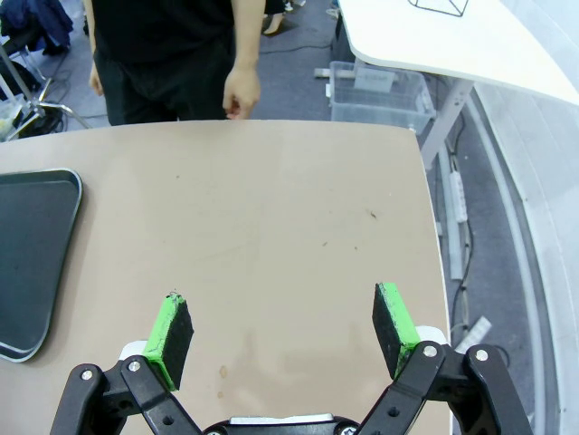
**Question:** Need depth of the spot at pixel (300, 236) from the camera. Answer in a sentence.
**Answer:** From the viewpoint of this photo, the spot at pixel (300, 236) is 347 millimeters away.

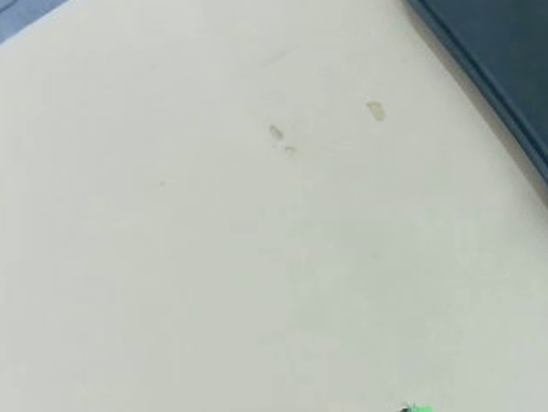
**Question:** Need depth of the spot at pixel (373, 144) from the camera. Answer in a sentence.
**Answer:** From the viewpoint of this photo, the spot at pixel (373, 144) is 342 millimeters away.

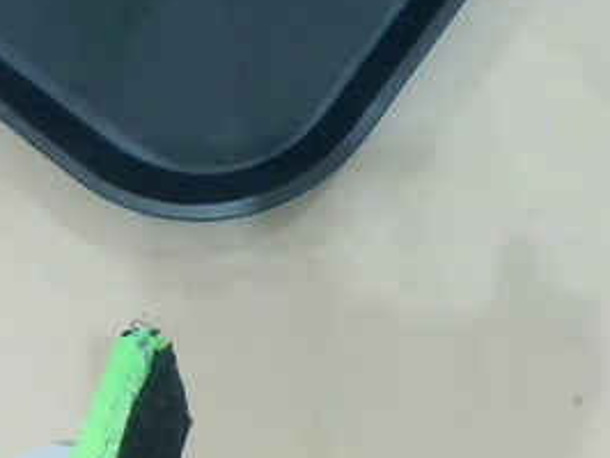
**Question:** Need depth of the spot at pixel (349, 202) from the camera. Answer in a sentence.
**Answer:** From the viewpoint of this photo, the spot at pixel (349, 202) is 250 millimeters away.

